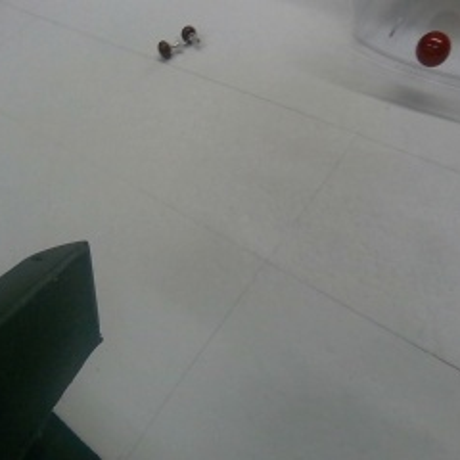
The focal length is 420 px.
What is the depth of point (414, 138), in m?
0.228
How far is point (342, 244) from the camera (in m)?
0.202
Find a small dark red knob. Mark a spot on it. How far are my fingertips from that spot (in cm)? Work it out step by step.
Where the fingertips would meet: at (294, 253), depth ≈ 11.2 cm
Small dark red knob: at (434, 50), depth ≈ 21.3 cm
Forward = object depth - fingertip depth = 21.3 - 11.2 = 10.1 cm
Right of the fingertips ≈ 8.0 cm
Down from the fingertips ≈ -9.8 cm
Straight-line distance = sqrt(forward^2 + right^2 + down^2) = sqrt(10.1^2 + 8.0^2 + (-9.8)^2) = 16.2 cm
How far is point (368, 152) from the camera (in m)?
0.228
